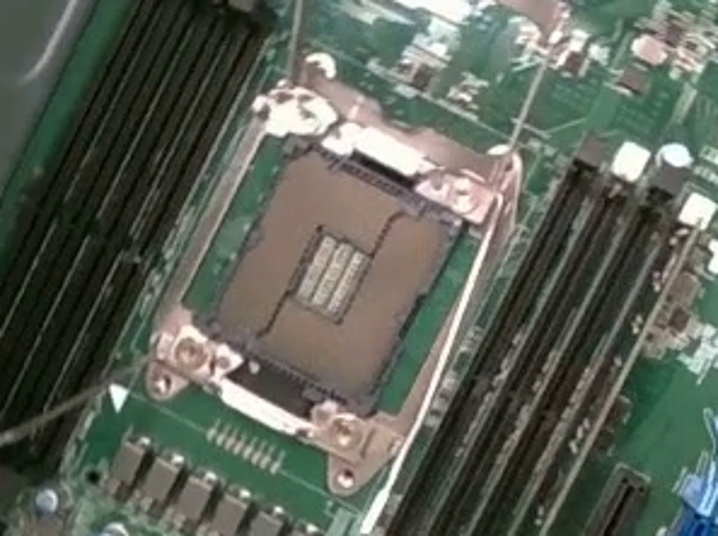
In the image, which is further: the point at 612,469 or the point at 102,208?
the point at 102,208

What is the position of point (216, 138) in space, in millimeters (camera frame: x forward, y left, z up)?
(266, 38, 35)

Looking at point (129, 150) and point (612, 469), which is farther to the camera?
point (129, 150)

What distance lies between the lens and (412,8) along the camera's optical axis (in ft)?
0.842

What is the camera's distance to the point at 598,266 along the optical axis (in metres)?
0.246

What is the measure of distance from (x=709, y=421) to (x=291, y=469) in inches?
4.46

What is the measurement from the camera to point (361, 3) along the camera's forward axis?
259 millimetres

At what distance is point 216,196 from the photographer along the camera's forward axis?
0.266 m

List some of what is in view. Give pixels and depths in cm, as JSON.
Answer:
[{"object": "socket", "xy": [327, 269], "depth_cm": 26.1}]

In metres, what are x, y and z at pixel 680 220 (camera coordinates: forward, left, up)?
(0.227, -0.079, 0.012)

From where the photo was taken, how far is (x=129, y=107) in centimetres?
26.9

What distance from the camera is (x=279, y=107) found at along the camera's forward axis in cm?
26.0

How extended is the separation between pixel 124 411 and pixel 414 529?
0.282ft

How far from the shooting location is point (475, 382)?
9.87 inches

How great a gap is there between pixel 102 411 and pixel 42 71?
94 mm

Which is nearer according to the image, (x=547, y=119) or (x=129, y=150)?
(x=547, y=119)

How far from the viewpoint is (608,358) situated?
245mm
